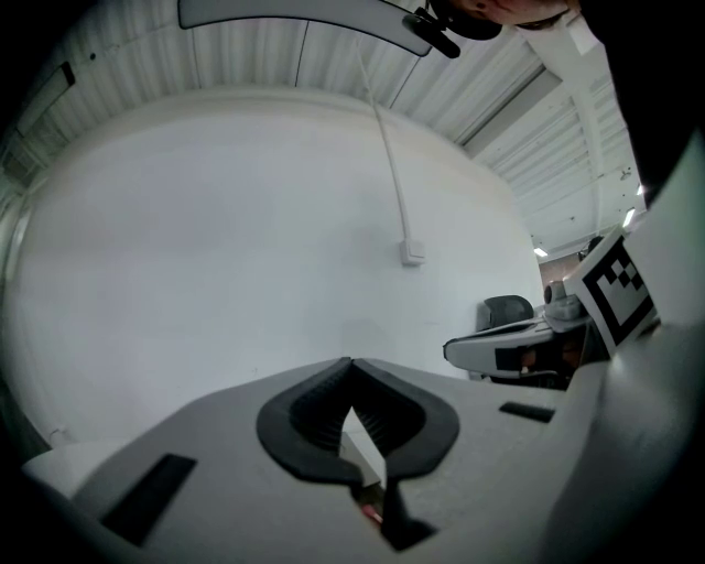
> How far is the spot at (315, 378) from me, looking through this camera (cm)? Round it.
8 cm
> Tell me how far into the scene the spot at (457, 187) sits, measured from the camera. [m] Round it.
0.90 m
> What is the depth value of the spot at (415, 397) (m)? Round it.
0.06 m
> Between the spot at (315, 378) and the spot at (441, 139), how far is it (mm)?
1711 mm
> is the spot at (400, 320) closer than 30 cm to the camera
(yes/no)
no
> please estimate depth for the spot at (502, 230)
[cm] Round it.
127 cm
